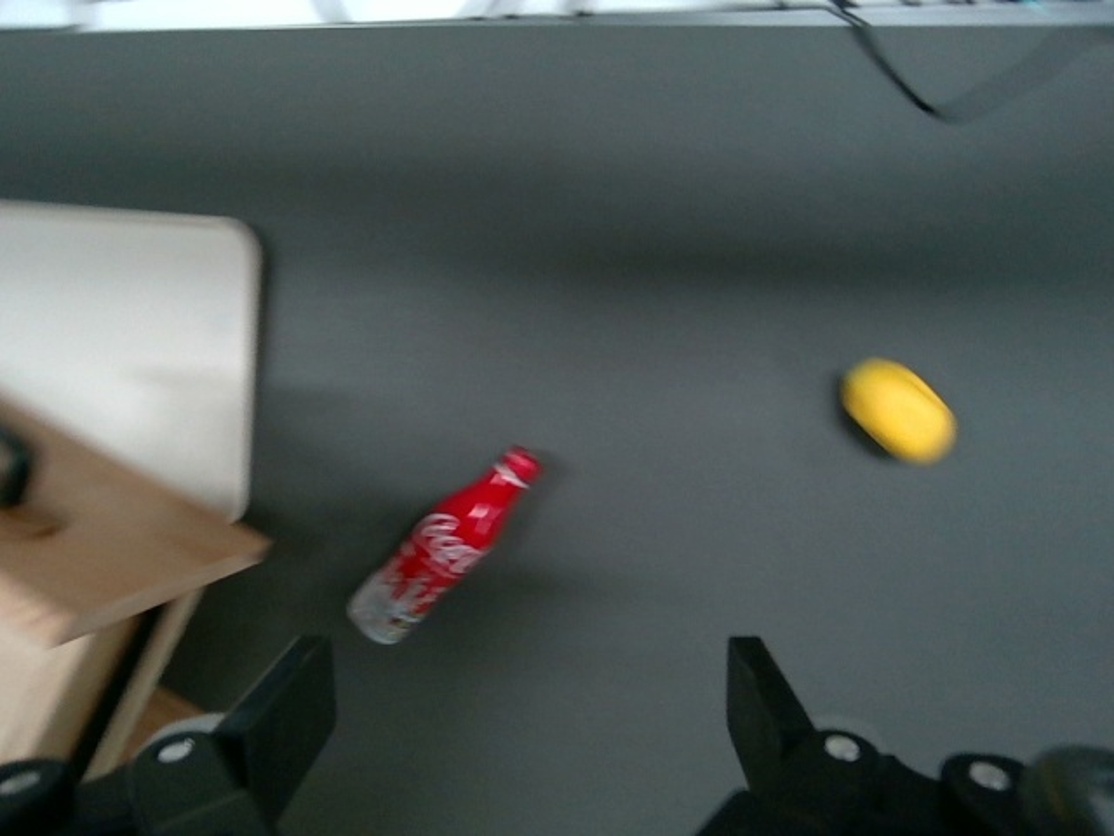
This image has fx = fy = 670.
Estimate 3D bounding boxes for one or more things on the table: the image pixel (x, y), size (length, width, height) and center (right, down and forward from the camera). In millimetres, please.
yellow lemon: [885, 397]; [88, 50, 48]; [251, -5, 498] mm

